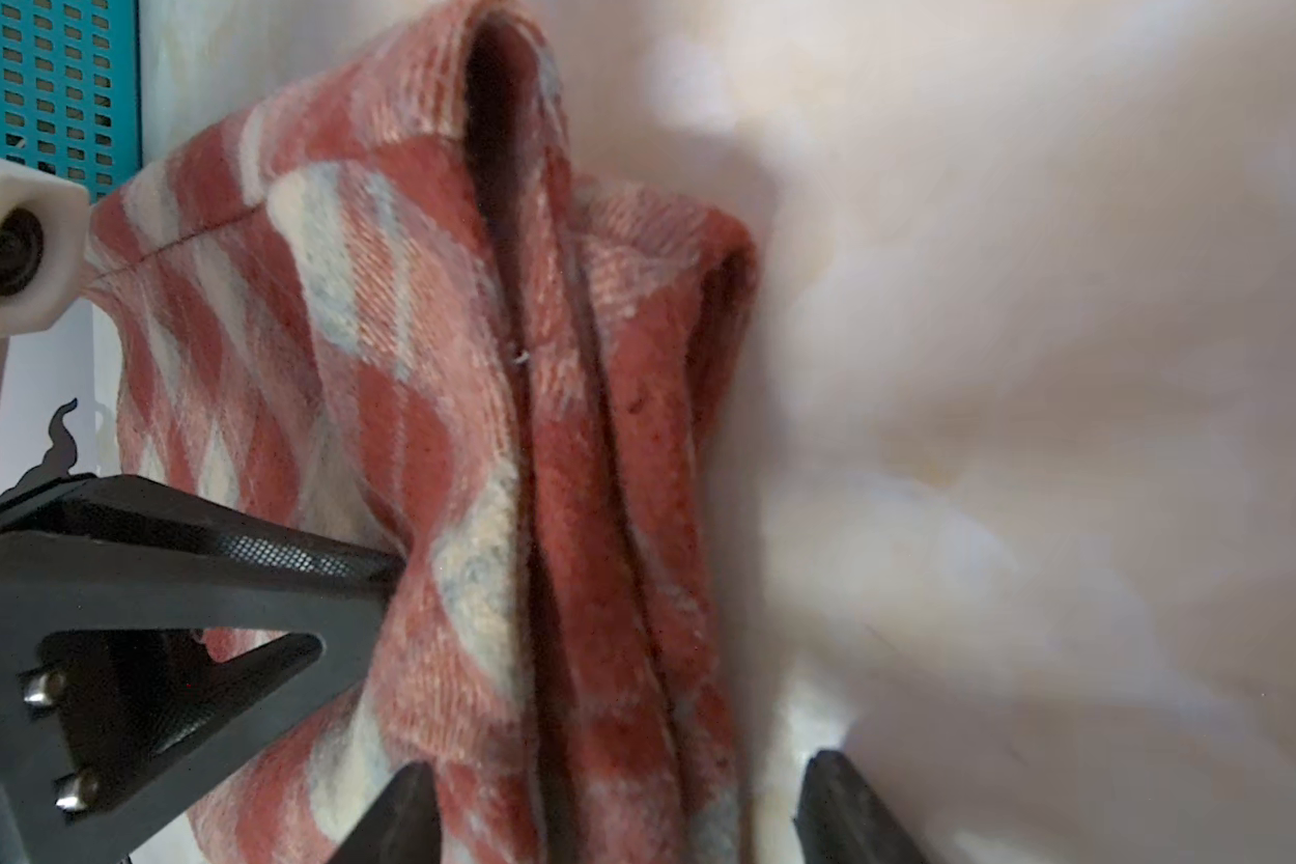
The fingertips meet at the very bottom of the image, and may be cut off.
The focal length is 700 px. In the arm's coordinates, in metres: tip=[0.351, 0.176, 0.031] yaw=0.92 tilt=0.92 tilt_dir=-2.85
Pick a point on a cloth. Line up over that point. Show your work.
Cloth: at (429, 312)
Spot straight below the gripper: (688, 778)
Gap right in the image ≈ -0.037 m
Gap up in the image ≈ 0.066 m
Image right, in the arm's axes = (cos(yaw), sin(yaw)) = (cos(0.92), sin(0.92)) = (0.606, 0.796)
Image up, in the arm's axes = (-sin(yaw), cos(yaw)) = (-0.796, 0.606)
Move = gap right × image right + gap up × image up = -0.037 × (0.606, 0.796) + 0.066 × (-0.796, 0.606) = (-0.075, 0.011) m
Target = tip + move = (0.351, 0.176) + (-0.075, 0.011) = (0.276, 0.187) m
Distance to move = √((-0.075)² + 0.011²) = 0.076 m
Already lined up (within 0.02 m)? 0.076 ≥ 0.02, so no
